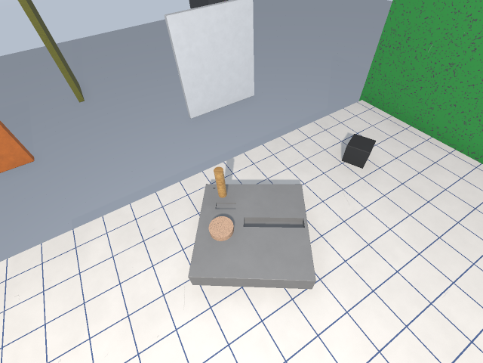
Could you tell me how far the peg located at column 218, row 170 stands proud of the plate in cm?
Around 6.5 centimetres.
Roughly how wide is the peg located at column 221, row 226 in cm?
Around 4.1 centimetres.
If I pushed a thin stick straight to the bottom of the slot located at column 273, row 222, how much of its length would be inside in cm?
Around 1.3 centimetres.
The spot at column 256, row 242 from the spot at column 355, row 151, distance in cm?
Around 29.4 centimetres.
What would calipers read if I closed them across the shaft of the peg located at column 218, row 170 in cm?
Around 1.6 centimetres.
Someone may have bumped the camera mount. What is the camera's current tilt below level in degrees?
Around 48 deg.
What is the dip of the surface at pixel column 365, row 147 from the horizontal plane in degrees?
Around 2 deg.
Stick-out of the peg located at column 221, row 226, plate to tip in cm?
Around 1.1 centimetres.
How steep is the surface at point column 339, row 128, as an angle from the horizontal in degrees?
Around 0 deg.
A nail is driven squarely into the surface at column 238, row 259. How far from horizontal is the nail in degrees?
Around 90 deg.
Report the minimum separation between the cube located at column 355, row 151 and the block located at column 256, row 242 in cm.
Around 14.3 centimetres.
